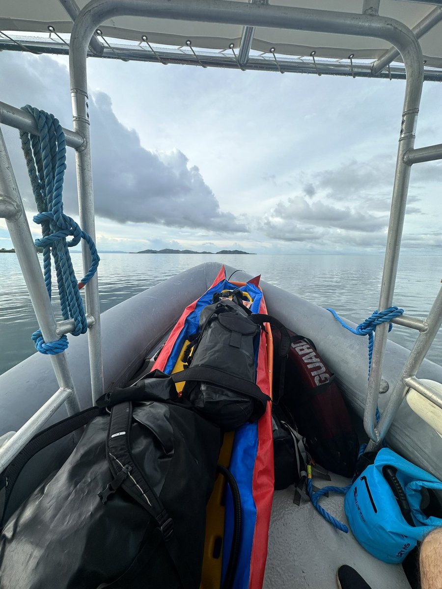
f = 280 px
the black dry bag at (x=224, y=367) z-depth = 106.7 cm.
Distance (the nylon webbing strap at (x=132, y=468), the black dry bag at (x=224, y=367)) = 49.6 cm.
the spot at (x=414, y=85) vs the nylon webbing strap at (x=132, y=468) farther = The spot at (x=414, y=85).
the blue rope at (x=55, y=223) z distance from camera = 62.1 cm.
